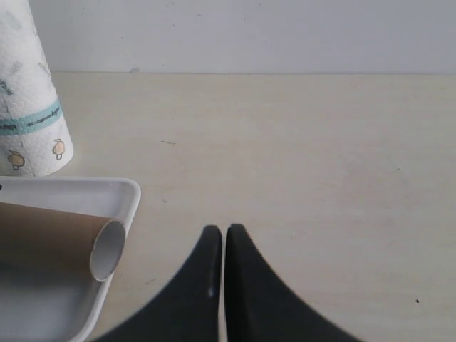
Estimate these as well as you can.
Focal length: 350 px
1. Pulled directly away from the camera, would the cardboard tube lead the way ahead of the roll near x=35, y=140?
no
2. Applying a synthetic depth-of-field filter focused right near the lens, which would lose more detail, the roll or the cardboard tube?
the roll
